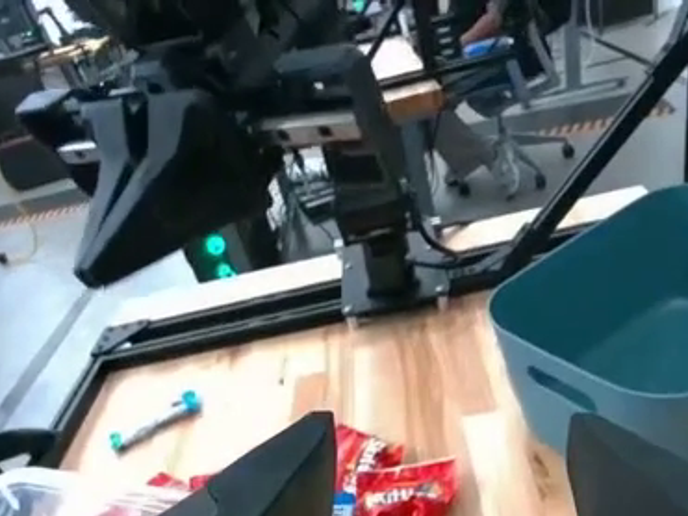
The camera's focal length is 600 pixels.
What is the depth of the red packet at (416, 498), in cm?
46.5
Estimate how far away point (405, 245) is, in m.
0.683
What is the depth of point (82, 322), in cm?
293.4
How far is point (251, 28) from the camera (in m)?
0.259
